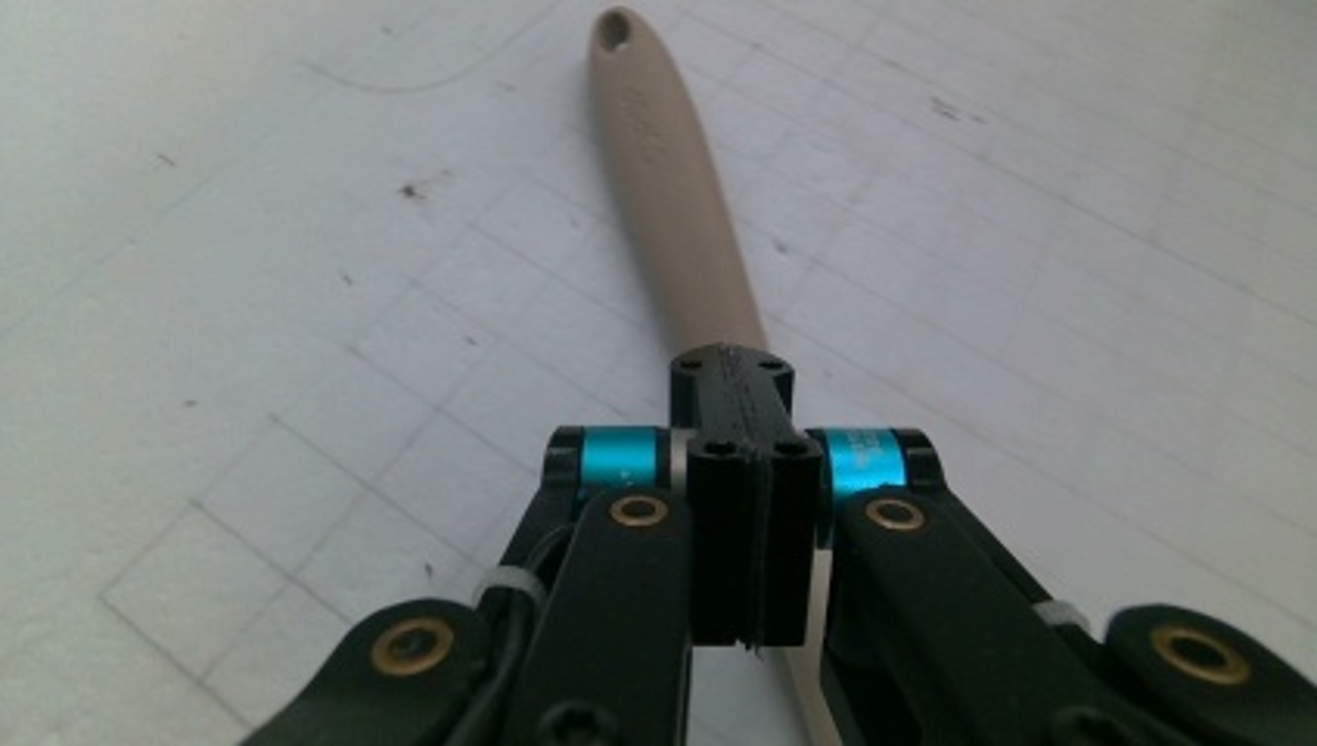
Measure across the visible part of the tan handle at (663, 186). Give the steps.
Physical span ≈ 2.3 cm
Endpoints: (619, 201), (713, 170)
Span in the image = √((713 − 619)² + (201 − 170)²) = 99 px
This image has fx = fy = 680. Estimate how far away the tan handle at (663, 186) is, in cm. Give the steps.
Distance from the camera = focal length × physical span / span in the image = 680 × 2.3 / 99 = 15.8 cm
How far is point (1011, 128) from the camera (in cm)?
18.9
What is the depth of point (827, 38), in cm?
20.0
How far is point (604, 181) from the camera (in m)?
0.167
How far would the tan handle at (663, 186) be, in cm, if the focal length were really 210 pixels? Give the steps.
Distance from the camera = focal length × physical span / span in the image = 210 × 2.3 / 99 = 4.9 cm
